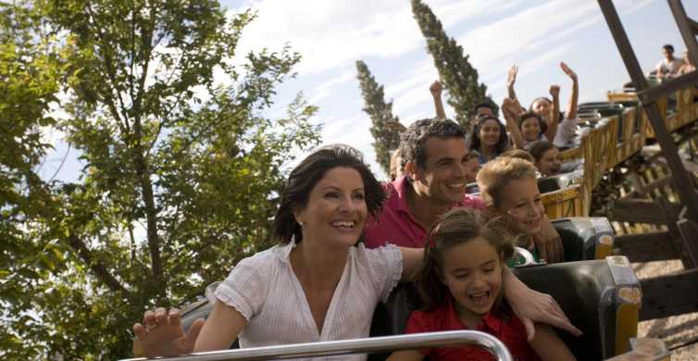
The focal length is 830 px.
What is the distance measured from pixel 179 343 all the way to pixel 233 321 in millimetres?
373

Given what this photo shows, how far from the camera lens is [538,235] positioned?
3.39 meters

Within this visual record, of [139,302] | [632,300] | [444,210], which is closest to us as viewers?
[632,300]

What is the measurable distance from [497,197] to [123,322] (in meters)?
3.03

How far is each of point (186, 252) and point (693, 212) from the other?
392cm

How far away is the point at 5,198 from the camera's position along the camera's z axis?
4.22 m

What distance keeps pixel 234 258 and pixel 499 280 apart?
389cm

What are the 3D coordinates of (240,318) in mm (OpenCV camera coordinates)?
(-334, 425, 2545)

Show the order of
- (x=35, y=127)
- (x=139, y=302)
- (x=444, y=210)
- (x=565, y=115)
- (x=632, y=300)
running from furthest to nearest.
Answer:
1. (x=565, y=115)
2. (x=139, y=302)
3. (x=35, y=127)
4. (x=444, y=210)
5. (x=632, y=300)

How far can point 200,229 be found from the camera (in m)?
6.14

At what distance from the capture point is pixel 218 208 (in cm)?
605

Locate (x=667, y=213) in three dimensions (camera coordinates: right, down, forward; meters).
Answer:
(2.96, 0.31, 7.71)

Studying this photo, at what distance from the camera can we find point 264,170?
6.30 metres

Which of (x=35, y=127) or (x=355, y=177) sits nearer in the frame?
(x=355, y=177)

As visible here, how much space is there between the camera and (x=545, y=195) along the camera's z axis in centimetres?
434

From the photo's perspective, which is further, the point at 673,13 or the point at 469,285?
the point at 673,13

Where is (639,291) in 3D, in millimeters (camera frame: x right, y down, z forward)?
(827, 315, 2363)

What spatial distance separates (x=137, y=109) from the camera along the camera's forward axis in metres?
6.15

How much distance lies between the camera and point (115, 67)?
616 cm

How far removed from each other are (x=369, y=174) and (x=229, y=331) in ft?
2.39

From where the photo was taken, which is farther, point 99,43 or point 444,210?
point 99,43

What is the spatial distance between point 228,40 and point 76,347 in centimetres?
252

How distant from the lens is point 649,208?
963 centimetres
